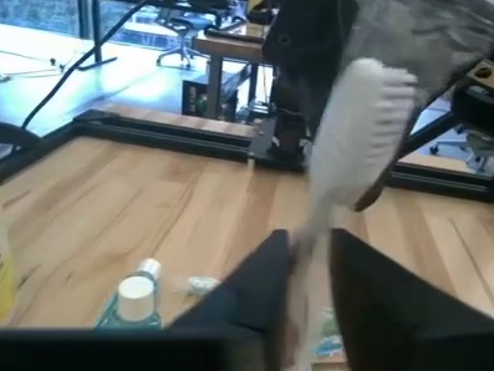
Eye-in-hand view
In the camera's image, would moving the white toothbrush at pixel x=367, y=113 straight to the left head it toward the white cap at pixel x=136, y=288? yes
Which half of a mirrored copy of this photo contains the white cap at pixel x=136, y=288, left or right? right
